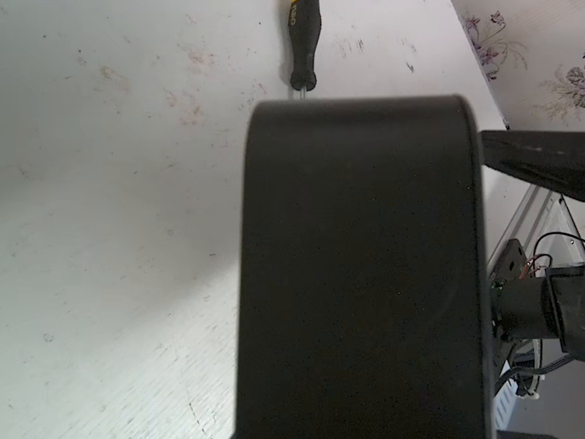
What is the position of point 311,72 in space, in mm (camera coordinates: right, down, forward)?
(18, -114, 363)

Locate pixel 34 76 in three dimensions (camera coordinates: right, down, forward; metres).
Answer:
(-0.135, -0.073, 0.262)

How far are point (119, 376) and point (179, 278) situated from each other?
0.189ft

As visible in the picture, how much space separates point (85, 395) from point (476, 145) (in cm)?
24.5

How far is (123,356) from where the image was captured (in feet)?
0.867

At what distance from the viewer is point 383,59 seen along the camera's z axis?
457 mm

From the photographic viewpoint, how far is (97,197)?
27.0 cm

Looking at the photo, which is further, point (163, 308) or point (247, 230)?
point (163, 308)

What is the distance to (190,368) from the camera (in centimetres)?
28.3

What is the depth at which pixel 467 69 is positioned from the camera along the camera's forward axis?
0.569 metres

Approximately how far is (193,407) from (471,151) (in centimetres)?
25.6

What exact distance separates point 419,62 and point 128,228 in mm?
375

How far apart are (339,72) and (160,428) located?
29.9 centimetres

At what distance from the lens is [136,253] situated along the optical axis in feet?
0.910

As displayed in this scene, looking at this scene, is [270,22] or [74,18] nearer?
[74,18]

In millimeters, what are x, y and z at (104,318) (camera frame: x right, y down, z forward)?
(-97, 49, 262)

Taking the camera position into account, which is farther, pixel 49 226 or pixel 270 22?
pixel 270 22

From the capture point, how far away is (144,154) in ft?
0.950

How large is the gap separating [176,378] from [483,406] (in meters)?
0.239

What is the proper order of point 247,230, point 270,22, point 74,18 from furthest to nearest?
point 270,22
point 74,18
point 247,230

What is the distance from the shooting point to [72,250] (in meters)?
0.259

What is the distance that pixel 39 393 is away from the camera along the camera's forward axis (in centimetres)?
24.1

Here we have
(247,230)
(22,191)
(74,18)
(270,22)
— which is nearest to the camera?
(247,230)
